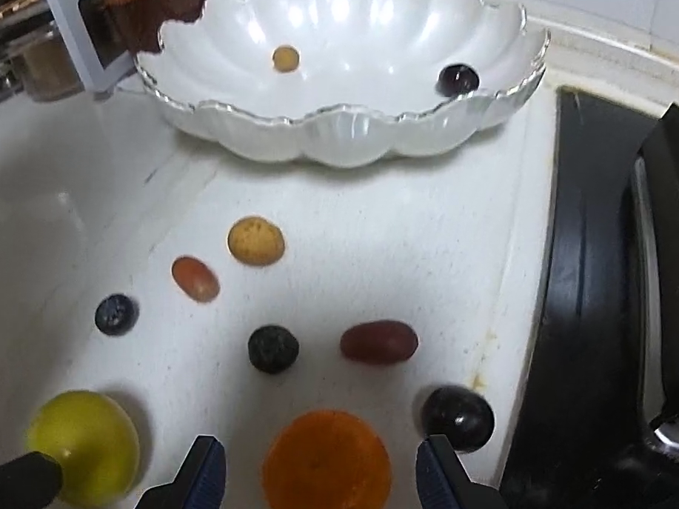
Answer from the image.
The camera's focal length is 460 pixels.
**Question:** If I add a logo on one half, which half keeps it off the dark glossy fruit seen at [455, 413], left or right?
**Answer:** Left

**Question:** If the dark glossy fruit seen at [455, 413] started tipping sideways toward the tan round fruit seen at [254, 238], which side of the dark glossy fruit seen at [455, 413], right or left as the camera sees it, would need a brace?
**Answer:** Left

